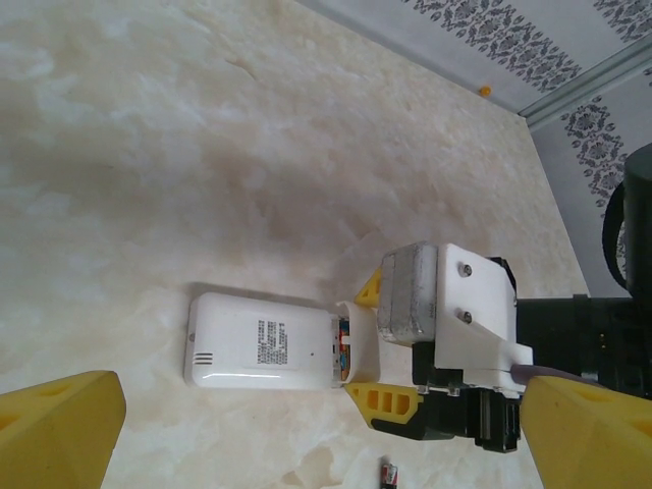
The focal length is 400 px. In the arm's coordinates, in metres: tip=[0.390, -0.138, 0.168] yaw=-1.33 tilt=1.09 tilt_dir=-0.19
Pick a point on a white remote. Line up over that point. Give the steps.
White remote: at (260, 341)
Spot straight below the gripper: (134, 425)
Gap right in the picture ≈ 0.056 m
Gap up in the picture ≈ 0.049 m
Picture right, in the arm's axes = (cos(yaw), sin(yaw)) = (cos(-1.33), sin(-1.33)) = (0.238, -0.971)
Picture up, in the arm's axes = (-sin(yaw), cos(yaw)) = (0.971, 0.238)
Move = gap right × picture right + gap up × picture up = 0.056 × (0.238, -0.971) + 0.049 × (0.971, 0.238) = (0.061, -0.043) m
New position = tip + move = (0.390, -0.138) + (0.061, -0.043) = (0.451, -0.181) m
Distance to move = √(0.061² + (-0.043)²) = 0.075 m
Lined up before the move (within 0.02 m)? 0.075 ≥ 0.02, so no
